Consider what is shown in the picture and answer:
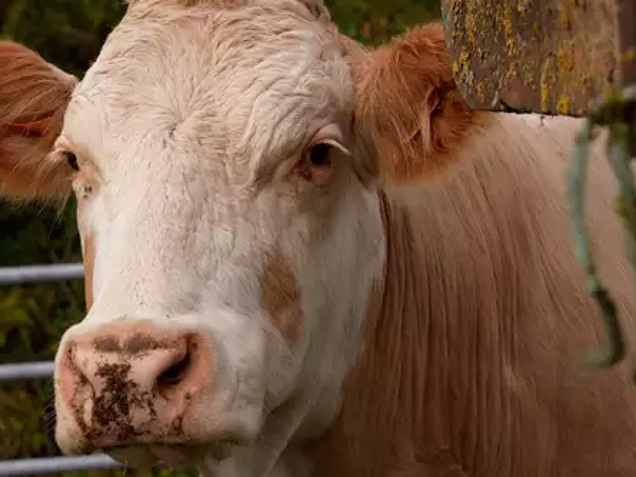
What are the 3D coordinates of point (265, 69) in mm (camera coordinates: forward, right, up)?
(2718, -105, 338)

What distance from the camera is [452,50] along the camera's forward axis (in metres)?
1.97

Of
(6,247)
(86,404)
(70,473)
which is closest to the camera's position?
(86,404)

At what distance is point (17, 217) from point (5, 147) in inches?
165

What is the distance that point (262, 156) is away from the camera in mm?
2628

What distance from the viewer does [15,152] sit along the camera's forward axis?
3.32m

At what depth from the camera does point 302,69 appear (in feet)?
9.09

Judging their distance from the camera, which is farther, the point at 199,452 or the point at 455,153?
the point at 455,153

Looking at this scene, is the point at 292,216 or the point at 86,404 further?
the point at 292,216

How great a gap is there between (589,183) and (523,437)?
2.17 feet

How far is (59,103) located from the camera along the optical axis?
3227 millimetres

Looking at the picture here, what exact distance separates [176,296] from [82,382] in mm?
216

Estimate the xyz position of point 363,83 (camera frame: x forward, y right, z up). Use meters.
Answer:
(2.94, 0.10, 0.33)

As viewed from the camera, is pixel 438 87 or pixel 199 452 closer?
pixel 199 452

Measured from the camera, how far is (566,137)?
3.57 metres

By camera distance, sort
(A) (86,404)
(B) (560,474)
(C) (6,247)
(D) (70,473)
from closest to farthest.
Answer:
(A) (86,404)
(B) (560,474)
(D) (70,473)
(C) (6,247)

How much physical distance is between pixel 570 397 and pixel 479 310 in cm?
29

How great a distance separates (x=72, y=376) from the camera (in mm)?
2301

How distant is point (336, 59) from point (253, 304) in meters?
0.65

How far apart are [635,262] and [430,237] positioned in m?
2.00

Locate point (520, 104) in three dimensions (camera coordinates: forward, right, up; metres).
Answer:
(1.76, 0.26, 0.17)

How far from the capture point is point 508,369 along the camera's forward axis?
3.22 metres

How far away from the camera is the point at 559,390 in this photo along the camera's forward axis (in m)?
3.17
